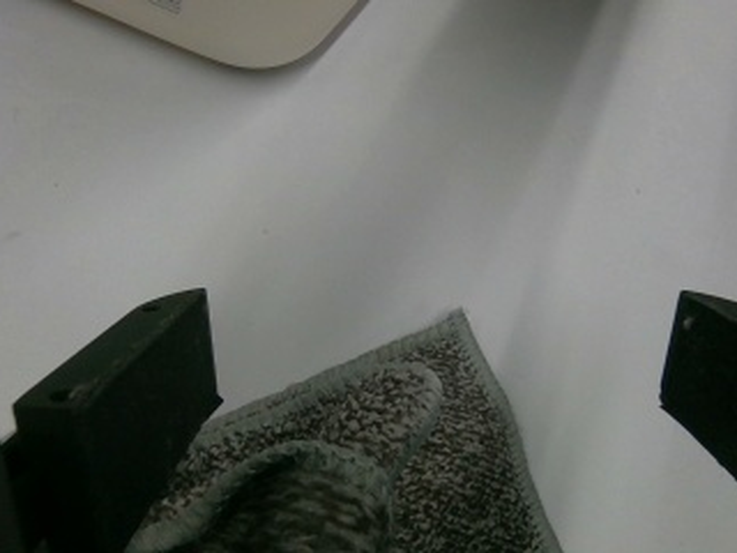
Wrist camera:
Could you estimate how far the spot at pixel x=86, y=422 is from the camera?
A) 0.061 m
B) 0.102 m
A
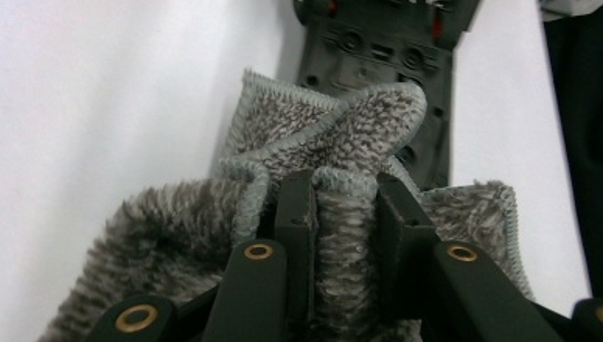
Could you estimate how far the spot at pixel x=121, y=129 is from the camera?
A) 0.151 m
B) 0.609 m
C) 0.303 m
A
